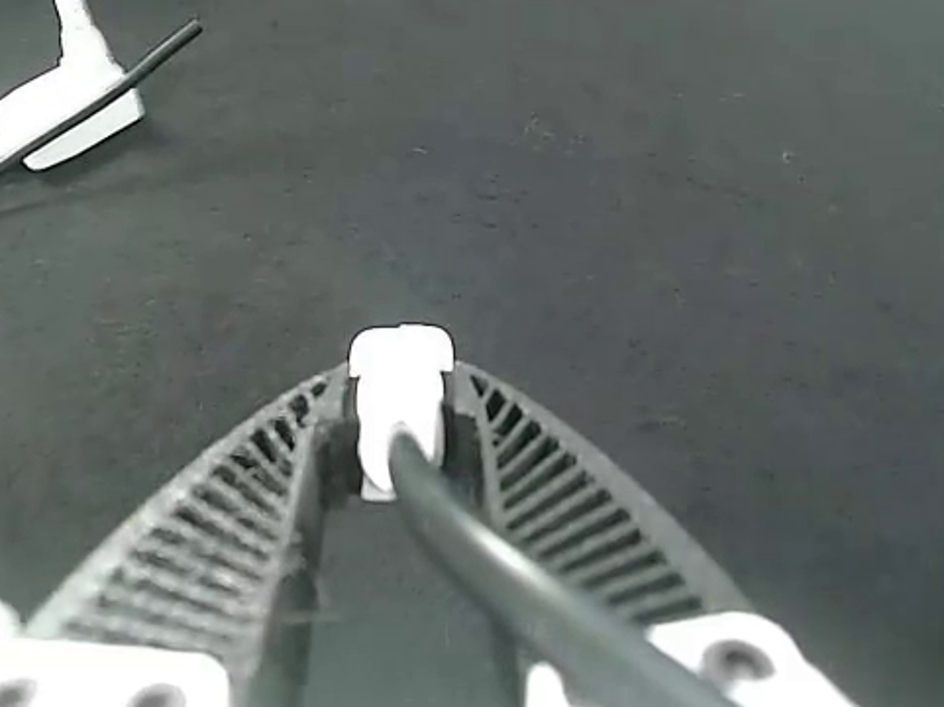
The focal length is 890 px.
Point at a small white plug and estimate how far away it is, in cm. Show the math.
Pixel: (403, 399)
Edges: (357, 417), (442, 407)
Span in the image = √((442 - 357)² + (417 - 407)²) = 86 px
Physical span ≈ 1.2 cm
Depth = focal length × physical span / span in the image = 890 × 1.2 / 86 = 12.4 cm
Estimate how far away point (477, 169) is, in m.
0.333
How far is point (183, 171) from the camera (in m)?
0.334
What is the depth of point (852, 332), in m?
0.290
